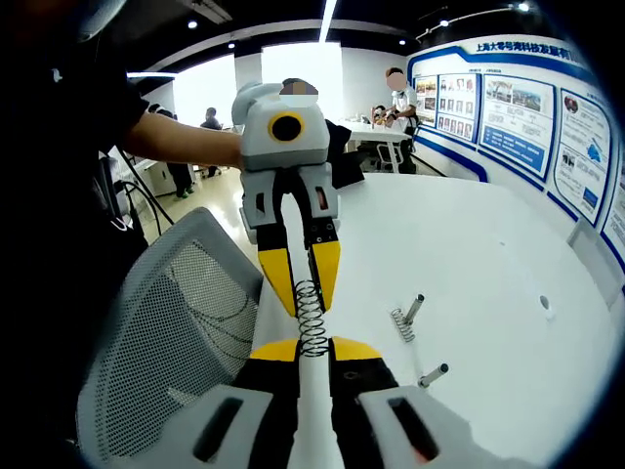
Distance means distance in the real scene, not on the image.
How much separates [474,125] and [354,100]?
2.554 m

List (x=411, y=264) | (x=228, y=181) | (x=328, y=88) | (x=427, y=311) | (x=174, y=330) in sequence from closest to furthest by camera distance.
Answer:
(x=174, y=330) < (x=427, y=311) < (x=411, y=264) < (x=228, y=181) < (x=328, y=88)

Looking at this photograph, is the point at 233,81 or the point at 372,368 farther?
the point at 233,81

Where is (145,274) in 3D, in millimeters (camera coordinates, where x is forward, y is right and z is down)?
(181, -201, 38)

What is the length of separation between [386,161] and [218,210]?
2.111 metres

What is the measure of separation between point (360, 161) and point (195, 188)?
3332 mm

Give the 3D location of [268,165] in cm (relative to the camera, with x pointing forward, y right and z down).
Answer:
(17.0, -4.2, -6.8)

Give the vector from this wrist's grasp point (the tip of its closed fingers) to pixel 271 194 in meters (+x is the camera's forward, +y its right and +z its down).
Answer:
(0.041, -0.041, -0.101)

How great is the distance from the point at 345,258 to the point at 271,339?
0.660 ft

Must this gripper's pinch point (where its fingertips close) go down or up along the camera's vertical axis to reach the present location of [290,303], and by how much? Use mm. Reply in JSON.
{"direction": "up", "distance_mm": 19}

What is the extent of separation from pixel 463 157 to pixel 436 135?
0.867m

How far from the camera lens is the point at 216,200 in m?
2.532

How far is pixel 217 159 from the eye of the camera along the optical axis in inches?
9.74

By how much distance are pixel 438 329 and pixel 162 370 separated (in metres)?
0.373

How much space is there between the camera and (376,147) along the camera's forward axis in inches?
86.28

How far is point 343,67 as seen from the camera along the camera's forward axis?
311.6 cm

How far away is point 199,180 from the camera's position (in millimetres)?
3407

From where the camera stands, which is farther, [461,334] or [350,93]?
[350,93]

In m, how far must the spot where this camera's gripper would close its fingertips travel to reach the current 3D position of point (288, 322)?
0.169

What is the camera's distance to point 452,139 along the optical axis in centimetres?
243.3

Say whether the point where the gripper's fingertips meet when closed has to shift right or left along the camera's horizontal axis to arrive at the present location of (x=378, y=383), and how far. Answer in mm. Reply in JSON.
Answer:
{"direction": "right", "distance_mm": 19}

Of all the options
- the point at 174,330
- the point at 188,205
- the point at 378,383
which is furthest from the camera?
the point at 188,205

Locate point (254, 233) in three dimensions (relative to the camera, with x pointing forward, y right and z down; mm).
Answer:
(155, -48, -7)

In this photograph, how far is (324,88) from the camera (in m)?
3.399

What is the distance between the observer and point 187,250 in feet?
0.810

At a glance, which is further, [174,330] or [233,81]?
[233,81]

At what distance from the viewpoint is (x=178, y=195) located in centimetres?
276.0
